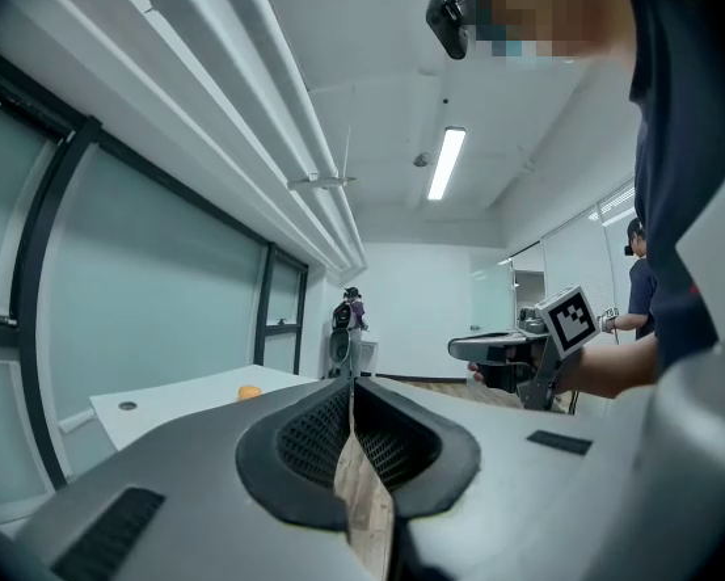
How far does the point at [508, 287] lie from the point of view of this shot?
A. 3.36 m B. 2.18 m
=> A
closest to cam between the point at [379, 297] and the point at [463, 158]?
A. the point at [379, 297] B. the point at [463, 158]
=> B
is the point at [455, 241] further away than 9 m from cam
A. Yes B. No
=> B
